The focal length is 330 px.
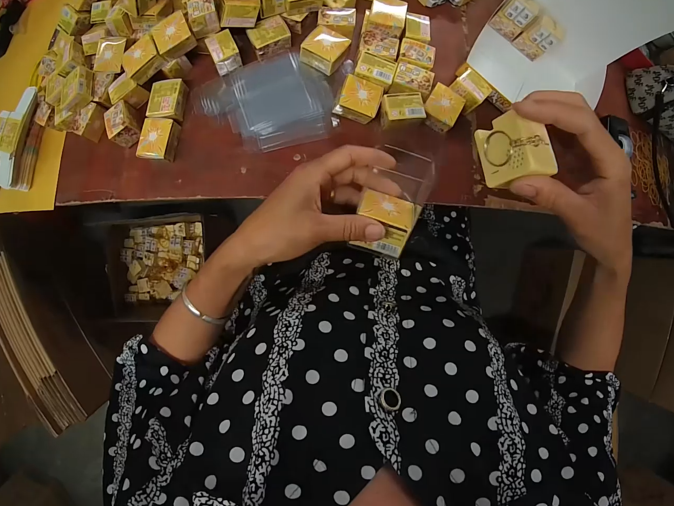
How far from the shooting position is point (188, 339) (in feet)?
1.001

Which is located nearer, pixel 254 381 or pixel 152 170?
pixel 254 381

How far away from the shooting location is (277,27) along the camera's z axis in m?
0.352

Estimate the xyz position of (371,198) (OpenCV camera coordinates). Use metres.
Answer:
(0.032, -0.050, 0.297)

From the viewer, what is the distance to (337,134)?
0.399m

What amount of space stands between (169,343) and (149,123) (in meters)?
0.273

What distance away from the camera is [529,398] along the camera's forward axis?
0.220 meters

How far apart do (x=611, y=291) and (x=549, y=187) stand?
13.7 centimetres

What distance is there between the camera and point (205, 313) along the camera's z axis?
30.1 centimetres

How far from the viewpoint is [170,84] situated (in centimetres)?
34.7

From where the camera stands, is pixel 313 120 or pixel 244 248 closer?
pixel 244 248

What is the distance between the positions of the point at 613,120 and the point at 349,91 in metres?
0.442

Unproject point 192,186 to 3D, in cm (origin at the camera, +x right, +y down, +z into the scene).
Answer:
(-19.1, -8.5, 39.1)

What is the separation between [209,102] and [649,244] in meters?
1.627

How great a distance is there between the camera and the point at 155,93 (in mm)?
347

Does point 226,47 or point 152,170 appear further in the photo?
point 152,170

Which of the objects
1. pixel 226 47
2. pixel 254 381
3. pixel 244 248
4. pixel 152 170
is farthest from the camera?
pixel 152 170

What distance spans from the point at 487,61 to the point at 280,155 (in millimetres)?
352

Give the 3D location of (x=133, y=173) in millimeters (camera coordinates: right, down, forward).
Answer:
(-289, -110, 384)

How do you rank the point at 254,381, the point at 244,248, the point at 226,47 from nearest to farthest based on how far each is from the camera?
the point at 254,381 → the point at 244,248 → the point at 226,47

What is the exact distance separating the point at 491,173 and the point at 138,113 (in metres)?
0.448

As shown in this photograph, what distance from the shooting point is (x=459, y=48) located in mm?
403

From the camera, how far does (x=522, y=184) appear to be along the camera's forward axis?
18.0 centimetres
